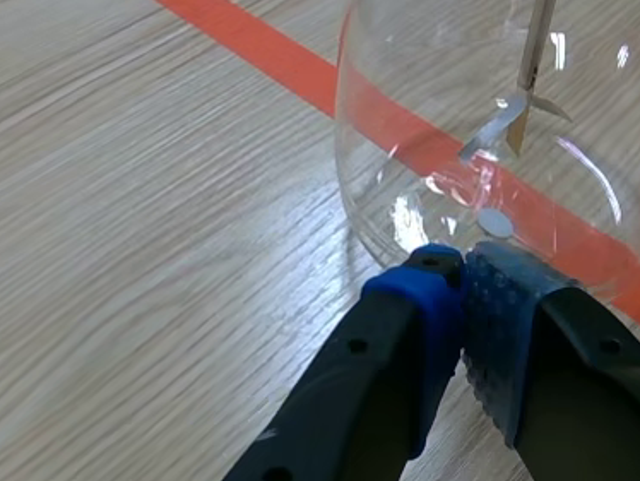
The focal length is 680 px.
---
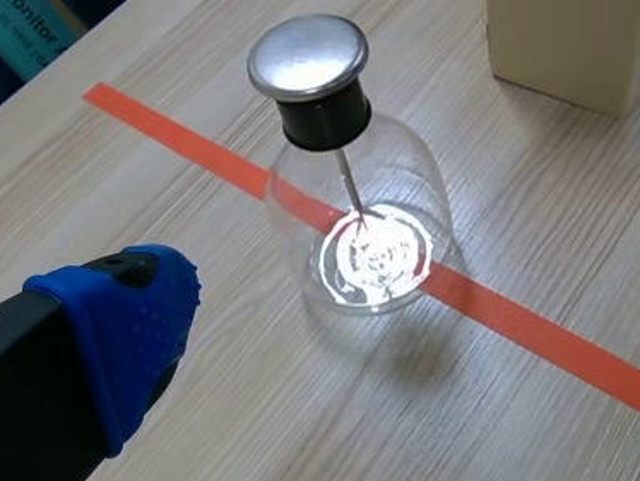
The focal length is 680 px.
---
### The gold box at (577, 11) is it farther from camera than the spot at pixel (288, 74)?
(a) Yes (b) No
a

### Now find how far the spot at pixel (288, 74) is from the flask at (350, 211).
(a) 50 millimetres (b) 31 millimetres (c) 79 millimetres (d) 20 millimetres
c

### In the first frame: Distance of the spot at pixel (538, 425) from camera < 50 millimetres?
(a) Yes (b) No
b

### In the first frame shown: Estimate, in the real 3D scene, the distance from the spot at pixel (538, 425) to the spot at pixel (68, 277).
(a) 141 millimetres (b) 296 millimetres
a

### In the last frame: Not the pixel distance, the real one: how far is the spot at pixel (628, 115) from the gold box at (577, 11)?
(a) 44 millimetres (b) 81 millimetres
b

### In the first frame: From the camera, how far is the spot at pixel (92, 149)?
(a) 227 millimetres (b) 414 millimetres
a

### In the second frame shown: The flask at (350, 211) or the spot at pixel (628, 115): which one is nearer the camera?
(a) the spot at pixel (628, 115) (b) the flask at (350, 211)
b

